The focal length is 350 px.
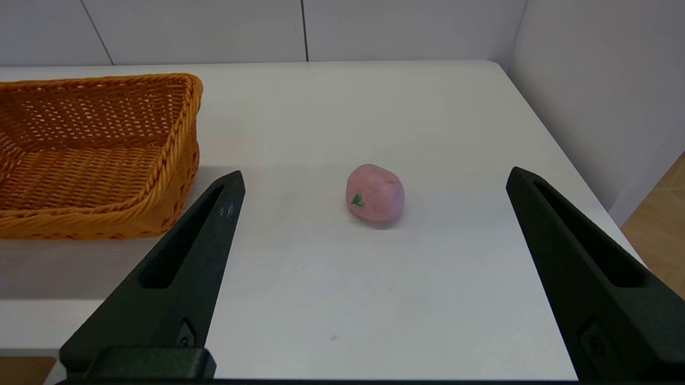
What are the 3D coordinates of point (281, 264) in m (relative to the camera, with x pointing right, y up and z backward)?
(-0.054, -0.061, -0.305)

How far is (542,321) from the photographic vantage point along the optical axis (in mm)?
258

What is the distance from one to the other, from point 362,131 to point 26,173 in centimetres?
40.9

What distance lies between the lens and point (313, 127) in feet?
1.576

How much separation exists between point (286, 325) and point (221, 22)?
564 mm

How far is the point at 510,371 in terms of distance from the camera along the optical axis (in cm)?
23.2

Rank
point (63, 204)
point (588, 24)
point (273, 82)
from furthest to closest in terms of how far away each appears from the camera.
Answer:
point (273, 82) → point (588, 24) → point (63, 204)

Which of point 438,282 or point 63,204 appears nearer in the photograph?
point 438,282

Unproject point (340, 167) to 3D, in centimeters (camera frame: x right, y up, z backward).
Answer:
(-0.2, 3.3, -40.9)

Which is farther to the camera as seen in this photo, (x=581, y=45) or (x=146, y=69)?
(x=146, y=69)

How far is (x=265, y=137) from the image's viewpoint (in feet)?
1.516

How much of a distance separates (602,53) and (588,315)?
1.485ft

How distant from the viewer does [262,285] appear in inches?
11.37

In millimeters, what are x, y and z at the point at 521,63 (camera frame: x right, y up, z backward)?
(312, 230, -599)

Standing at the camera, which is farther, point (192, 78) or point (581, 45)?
point (581, 45)

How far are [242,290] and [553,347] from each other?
0.238 metres

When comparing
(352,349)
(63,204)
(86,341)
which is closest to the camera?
(86,341)

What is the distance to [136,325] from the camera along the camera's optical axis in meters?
0.066

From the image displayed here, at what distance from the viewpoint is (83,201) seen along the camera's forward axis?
0.367 meters

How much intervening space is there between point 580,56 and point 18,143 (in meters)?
0.714

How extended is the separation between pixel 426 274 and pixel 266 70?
50.1cm

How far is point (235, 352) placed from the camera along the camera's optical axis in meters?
0.247

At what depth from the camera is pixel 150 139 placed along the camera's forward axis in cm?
42.7
